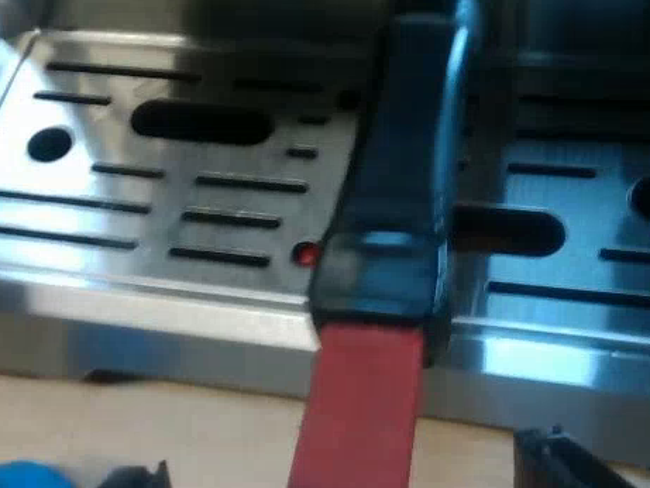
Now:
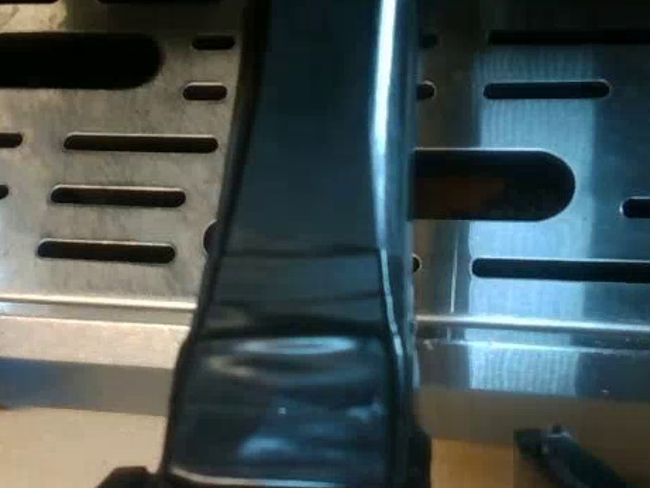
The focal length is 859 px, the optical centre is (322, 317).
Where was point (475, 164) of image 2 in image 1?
[495, 220]
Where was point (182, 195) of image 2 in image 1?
[279, 221]
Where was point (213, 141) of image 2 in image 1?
[306, 185]
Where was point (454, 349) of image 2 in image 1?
[471, 342]
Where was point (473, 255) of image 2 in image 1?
[489, 278]
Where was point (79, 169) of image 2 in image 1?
[205, 198]
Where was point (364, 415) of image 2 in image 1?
[422, 276]
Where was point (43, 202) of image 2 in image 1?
[176, 219]
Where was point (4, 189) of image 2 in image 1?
[148, 208]
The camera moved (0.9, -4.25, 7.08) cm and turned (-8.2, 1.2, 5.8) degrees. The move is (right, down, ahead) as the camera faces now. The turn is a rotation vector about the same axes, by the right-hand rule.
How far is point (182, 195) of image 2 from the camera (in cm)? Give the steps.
In image 1: (279, 221)
Lens distortion: small
Corrected for the turn = (279, 221) rotated by (8.2, -1.2, -5.8) degrees = (243, 100)
Disparity in y = 100 - 195 = -95 px
Pixels from centre = 100 - 317 = -217 px
Depth = (focal length · move down - pixels from centre · move ahead) / disparity = (859 · (-4.25) - (-217) · 7.08) / (-95) = (-3650.75 - (-1536.36)) / (-95) = -2114.39 / (-95) = 22.3 cm
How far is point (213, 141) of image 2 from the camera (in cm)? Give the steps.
In image 1: (306, 185)
Lens distortion: small
Corrected for the turn = (306, 185) rotated by (8.2, -1.2, -5.8) degrees = (267, 59)
Disparity in y = 59 - 141 = -82 px
Pixels from centre = 59 - 317 = -258 px
Depth = (focal length · move down - pixels from centre · move ahead) / disparity = (859 · (-4.25) - (-258) · 7.08) / (-82) = (-3650.75 - (-1826.64)) / (-82) = -1824.11 / (-82) = 22.2 cm
